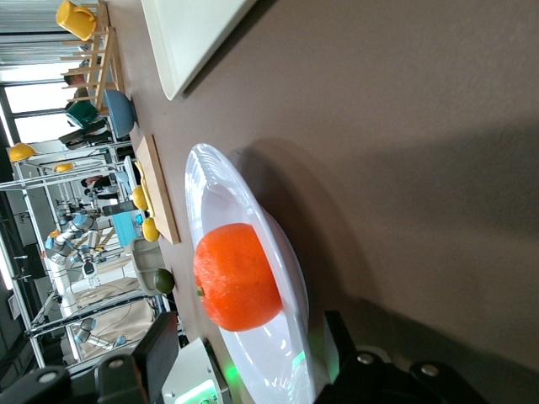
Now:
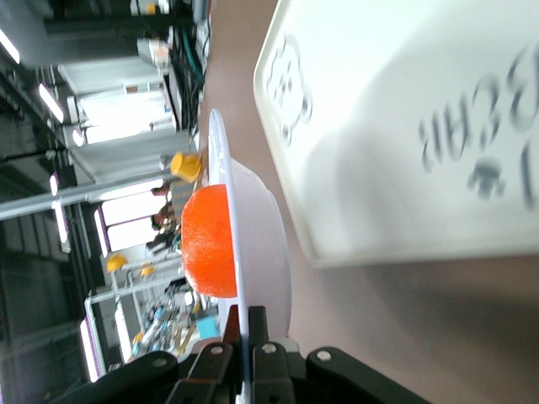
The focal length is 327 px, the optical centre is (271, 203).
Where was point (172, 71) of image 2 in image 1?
out of view
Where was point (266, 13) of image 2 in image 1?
out of view
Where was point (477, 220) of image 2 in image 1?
out of view
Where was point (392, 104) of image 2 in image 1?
out of view
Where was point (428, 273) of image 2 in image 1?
[237, 60]
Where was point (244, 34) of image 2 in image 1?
out of view
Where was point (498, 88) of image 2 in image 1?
out of view
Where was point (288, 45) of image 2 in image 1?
out of view
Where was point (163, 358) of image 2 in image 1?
on the gripper
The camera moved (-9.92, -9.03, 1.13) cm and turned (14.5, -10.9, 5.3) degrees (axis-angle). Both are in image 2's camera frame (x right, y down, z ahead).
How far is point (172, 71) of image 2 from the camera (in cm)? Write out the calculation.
In image 1: out of view, so can't triangulate
Depth: about 105.8 cm
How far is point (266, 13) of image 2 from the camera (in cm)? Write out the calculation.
In image 1: out of view, so can't triangulate
Depth: about 38.8 cm
